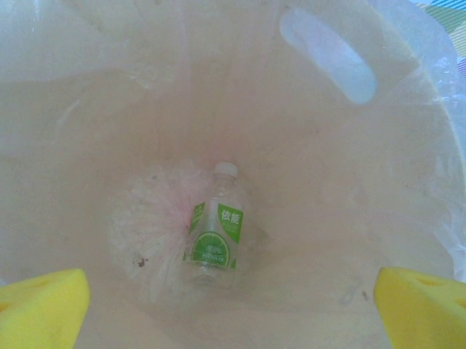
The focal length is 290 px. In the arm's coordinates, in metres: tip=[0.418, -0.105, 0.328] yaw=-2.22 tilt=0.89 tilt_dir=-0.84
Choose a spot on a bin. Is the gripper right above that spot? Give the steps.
Bin: pixel (328, 218)
Where the gripper would land: (175, 295)
Error right in the image ≈ 0.108 m
Error up in the image ≈ 0.056 m
Image right, in the arm's axes = (cos(yaw), sin(yaw)) = (cos(-2.22), sin(-2.22)) = (-0.605, -0.797)
Image up, in the arm's axes = (-sin(yaw), cos(yaw)) = (0.797, -0.605)
Move = error right × image right + error up × image up = 0.108 × (-0.605, -0.797) + 0.056 × (0.797, -0.605) = (-0.021, -0.120) m
Goal = tip + move = (0.418, -0.105) + (-0.021, -0.120) = (0.397, -0.225) m
Length of the move = √((-0.021)² + (-0.120)²) = 0.122 m
Lined up (within 0.02 m)? 0.122 ≥ 0.02, so no
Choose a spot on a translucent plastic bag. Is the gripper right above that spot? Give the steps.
Translucent plastic bag: pixel (328, 51)
Where the gripper would land: (175, 295)
Error right in the image ≈ 0.081 m
Error up in the image ≈ 0.158 m
Image right, in the arm's axes = (cos(yaw), sin(yaw)) = (cos(-2.22), sin(-2.22)) = (-0.605, -0.797)
Image up, in the arm's axes = (-sin(yaw), cos(yaw)) = (0.797, -0.605)
Move = error right × image right + error up × image up = 0.081 × (-0.605, -0.797) + 0.158 × (0.797, -0.605) = (0.077, -0.160) m
Goal = tip + move = (0.418, -0.105) + (0.077, -0.160) = (0.495, -0.265) m
Length of the move = √(0.077² + (-0.160)²) = 0.178 m
Lined up (within 0.02 m)? 0.178 ≥ 0.02, so no
